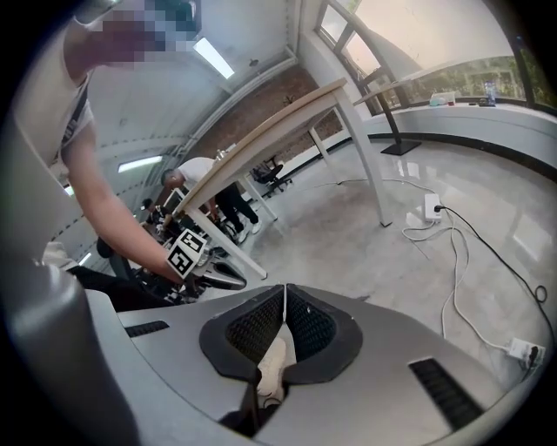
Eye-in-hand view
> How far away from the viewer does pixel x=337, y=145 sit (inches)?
About 117.2 inches from the camera.
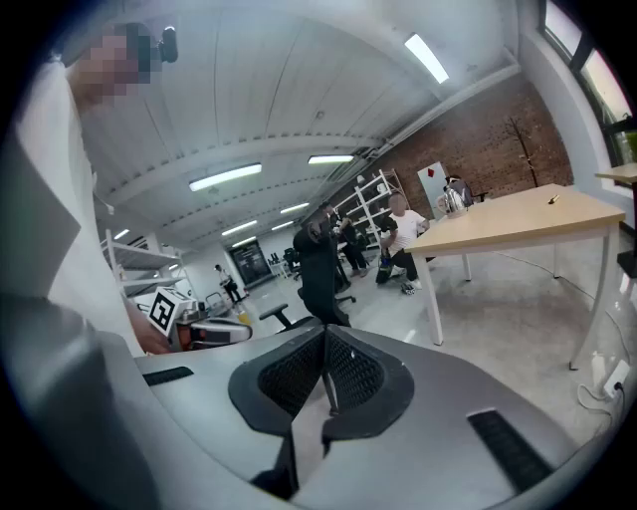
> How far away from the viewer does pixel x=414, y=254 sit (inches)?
About 27.2 inches from the camera.
